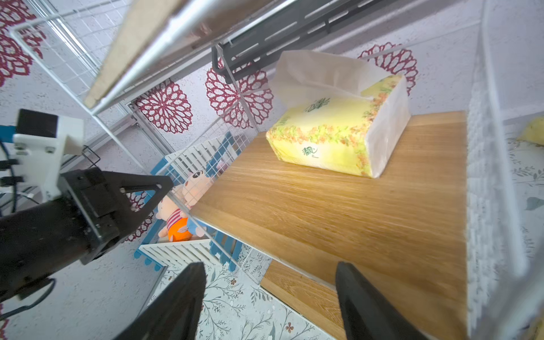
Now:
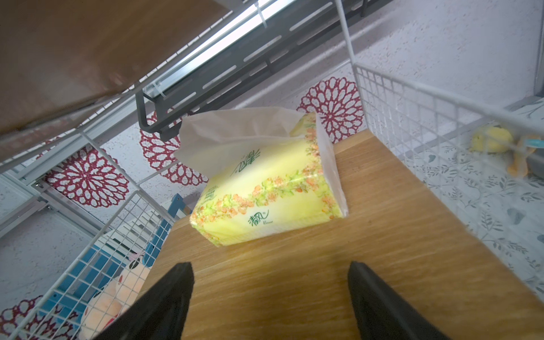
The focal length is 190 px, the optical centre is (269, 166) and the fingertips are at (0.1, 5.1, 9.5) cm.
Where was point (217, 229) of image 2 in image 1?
[281, 147]
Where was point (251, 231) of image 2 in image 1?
[302, 158]
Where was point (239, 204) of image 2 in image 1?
[298, 136]
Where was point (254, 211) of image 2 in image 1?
[307, 145]
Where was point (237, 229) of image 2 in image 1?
[293, 152]
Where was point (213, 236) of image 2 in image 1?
[277, 151]
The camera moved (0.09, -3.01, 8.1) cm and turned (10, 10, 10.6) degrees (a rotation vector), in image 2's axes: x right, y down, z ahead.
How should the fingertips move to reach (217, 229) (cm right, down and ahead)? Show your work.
In image 1: (281, 147)
Lens distortion: small, but non-square pixels can throw off triangulation
Estimated depth: about 17.6 cm
Right of the camera: about -4.8 cm
Down from the camera: about 5.4 cm
Offset = (right, down, depth) - fingertips = (-4.8, 5.4, 17.6) - (0.1, 5.1, 9.5) = (-4.9, 0.3, 8.1) cm
Would closing now pinch that exact spot? no
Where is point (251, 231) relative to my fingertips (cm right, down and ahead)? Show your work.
In image 1: (302, 158)
Lens distortion: small, but non-square pixels can throw off triangulation
Estimated depth: about 17.2 cm
Right of the camera: about -1.7 cm
Down from the camera: about 5.5 cm
Offset = (right, down, depth) - fingertips = (-1.7, 5.5, 17.2) - (0.1, 5.1, 9.5) = (-1.8, 0.4, 7.7) cm
Would closing now pinch that exact spot? no
